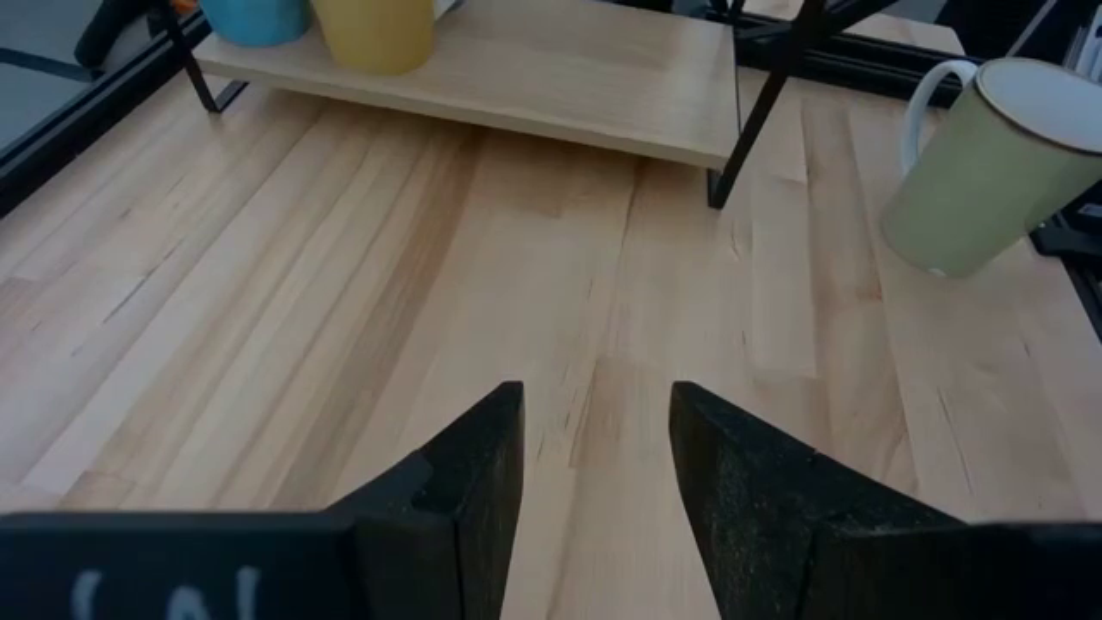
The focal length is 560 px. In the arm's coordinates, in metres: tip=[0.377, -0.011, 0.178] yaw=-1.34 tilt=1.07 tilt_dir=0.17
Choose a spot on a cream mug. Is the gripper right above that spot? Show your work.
Cream mug: at (1008, 164)
Where the gripper would land: below the image
Offset right in the image ≈ 0.268 m
Offset up in the image ≈ 0.229 m
Image right, in the arm's axes = (cos(yaw), sin(yaw)) = (cos(-1.34), sin(-1.34)) = (0.229, -0.973)
Image up, in the arm's axes = (-sin(yaw), cos(yaw)) = (0.973, 0.229)
Move = offset right × image right + offset up × image up = 0.268 × (0.229, -0.973) + 0.229 × (0.973, 0.229) = (0.284, -0.208) m
Target = tip + move = (0.377, -0.011) + (0.284, -0.208) = (0.661, -0.219) m
Length of the move = √(0.284² + (-0.208)²) = 0.352 m
Lined up (within 0.02 m)? 0.352 ≥ 0.02, so no
